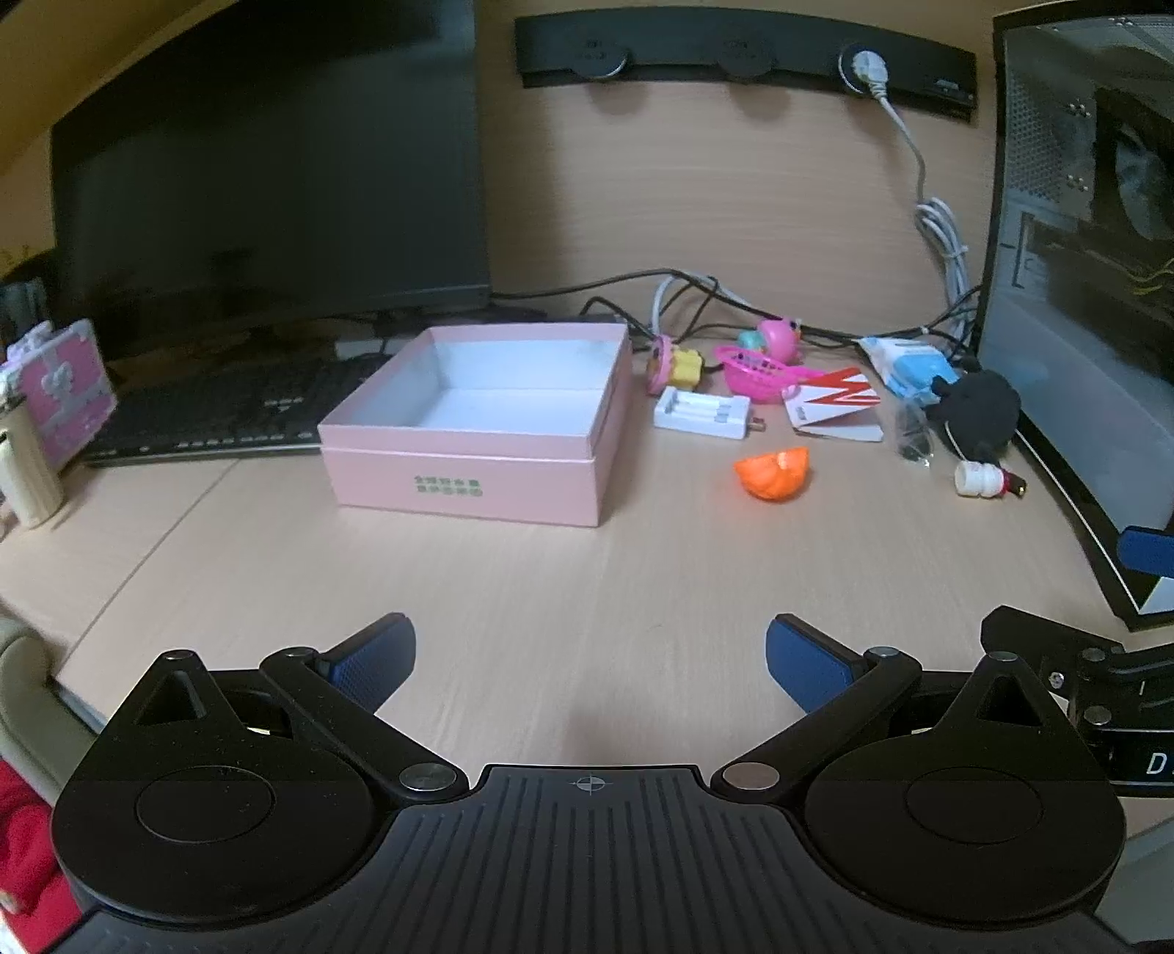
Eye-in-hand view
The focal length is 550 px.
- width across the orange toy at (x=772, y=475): 3cm
